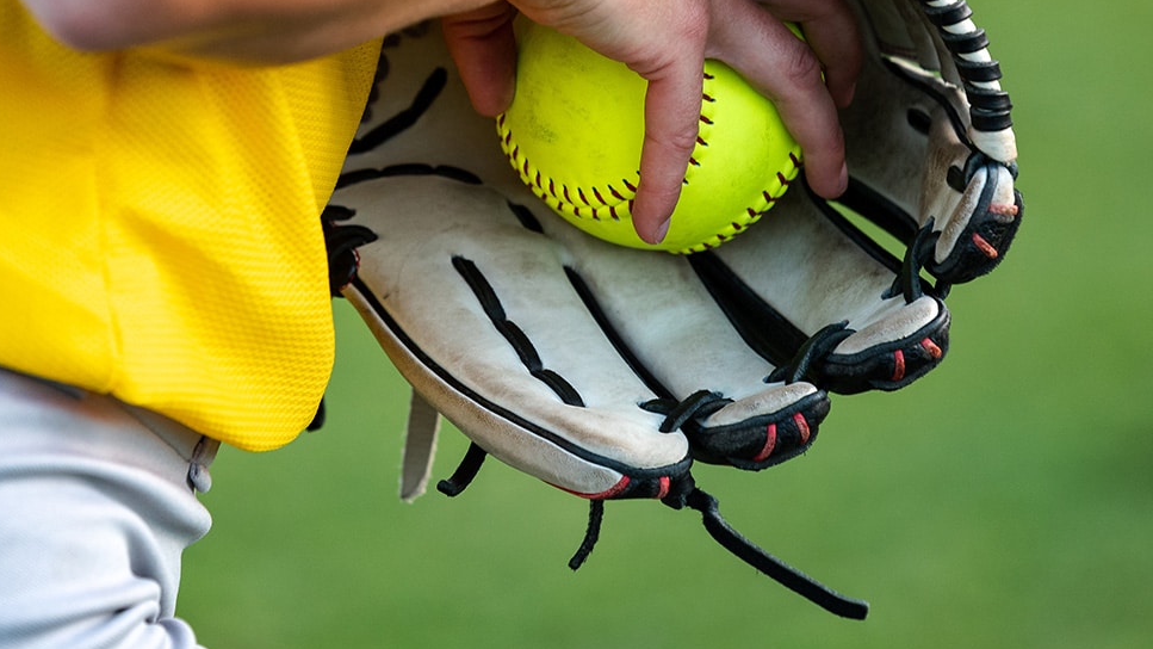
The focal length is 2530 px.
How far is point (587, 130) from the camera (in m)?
0.79
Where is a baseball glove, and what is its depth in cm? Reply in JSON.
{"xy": [696, 317], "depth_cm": 85.0}
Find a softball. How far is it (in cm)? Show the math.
Location: (607, 138)
Endpoints: (509, 107), (783, 190)
Apparent size = √((783 − 509)² + (190 − 107)²) = 286 px
Real size ≈ 9.1 cm
Depth = focal length × real size / apparent size = 2530 × 9.1 / 286 = 80.5 cm
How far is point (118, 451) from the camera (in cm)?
64.7
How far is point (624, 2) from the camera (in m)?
0.68
